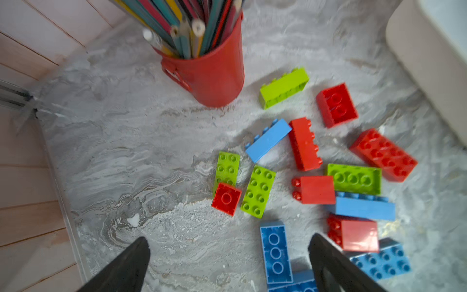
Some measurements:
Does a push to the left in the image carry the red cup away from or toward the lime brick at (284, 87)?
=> Away from
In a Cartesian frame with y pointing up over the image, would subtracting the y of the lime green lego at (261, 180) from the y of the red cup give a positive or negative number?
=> Positive
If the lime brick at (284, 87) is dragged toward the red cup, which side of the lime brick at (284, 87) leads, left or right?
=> Left
